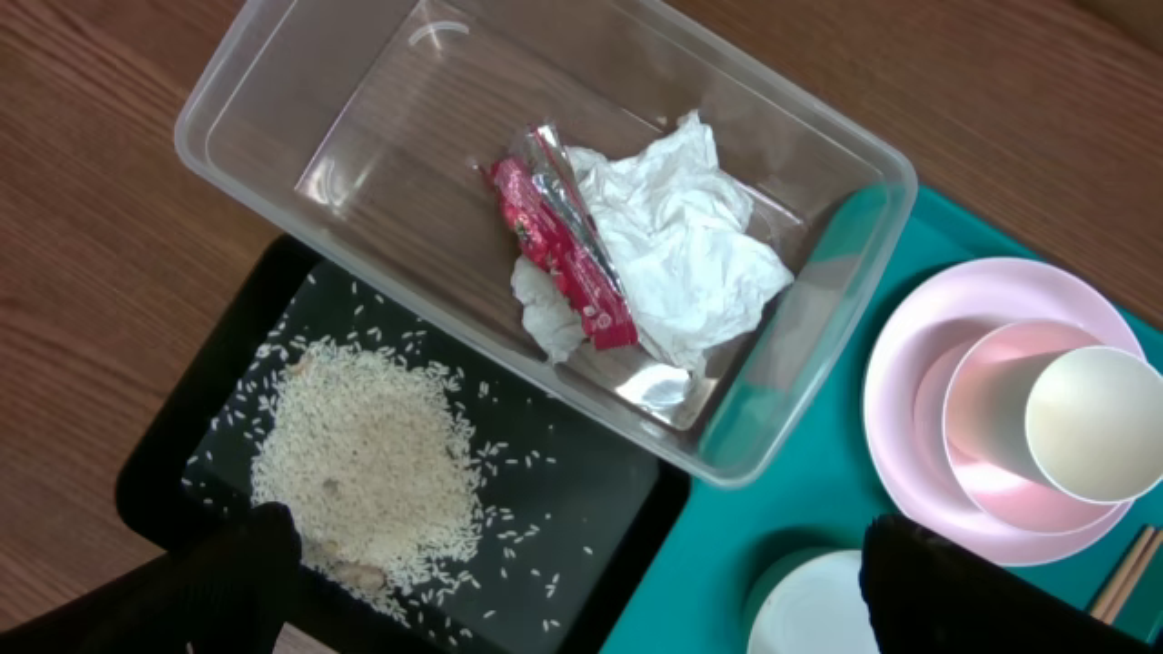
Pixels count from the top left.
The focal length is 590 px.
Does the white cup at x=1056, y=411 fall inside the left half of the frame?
no

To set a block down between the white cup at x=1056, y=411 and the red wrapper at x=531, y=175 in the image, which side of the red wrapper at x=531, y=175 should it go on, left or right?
right

